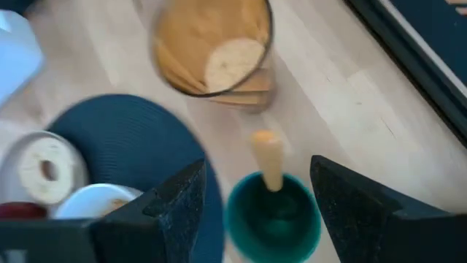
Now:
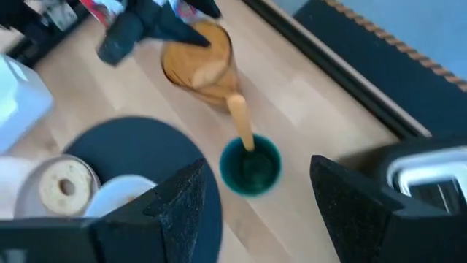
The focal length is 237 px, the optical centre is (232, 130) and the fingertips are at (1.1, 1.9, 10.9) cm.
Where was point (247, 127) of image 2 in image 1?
[277, 165]
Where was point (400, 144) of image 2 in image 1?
out of view
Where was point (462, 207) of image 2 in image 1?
out of view
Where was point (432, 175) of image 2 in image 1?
out of view
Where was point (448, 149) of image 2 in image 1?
out of view
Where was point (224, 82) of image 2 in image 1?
[247, 88]
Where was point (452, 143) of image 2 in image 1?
out of view
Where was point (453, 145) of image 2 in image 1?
out of view
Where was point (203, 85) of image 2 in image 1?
[217, 91]
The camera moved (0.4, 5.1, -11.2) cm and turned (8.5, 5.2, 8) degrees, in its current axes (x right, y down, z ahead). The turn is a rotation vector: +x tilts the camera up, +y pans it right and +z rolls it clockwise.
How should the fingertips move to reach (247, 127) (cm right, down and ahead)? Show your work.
In image 1: (277, 165)
Lens distortion: small
Corrected for the turn = (277, 165) rotated by (-8.5, -5.2, -8) degrees = (263, 196)
Shift in y = 196 - 127 = 69 px
Pixels from centre = 196 - 130 = 66 px
Depth = (focal length * move down - pixels from centre * move ahead) / shift = (237 * 5.1 - 66 * (-11.2)) / 69 = (1208.7 - (-739.2)) / 69 = 1947.9 / 69 = 28.2 cm
Right of the camera = (x - centre x) * depth / focal length = (247 - 232) * 28.2 / 237 = 1.8 cm
Down from the camera = (y - centre y) * depth / focal length = (127 - 130) * 28.2 / 237 = -0.4 cm
From the fingertips = (right, down, depth) - fingertips = (1.8, -0.4, 28.2) - (1.1, 1.9, 10.9) = (0.7, -2.3, 17.3) cm
Is that point where the fingertips would close? no
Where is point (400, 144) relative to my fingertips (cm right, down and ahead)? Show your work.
In image 1: out of view, so can't triangulate
Estimated depth ~ 20.7 cm
Right of the camera ~ 14.9 cm
Down from the camera ~ 1.2 cm
From the fingertips = (right, down, depth) - fingertips = (14.9, 1.2, 20.7) - (1.1, 1.9, 10.9) = (13.8, -0.7, 9.8) cm
Is that point where the fingertips would close? no
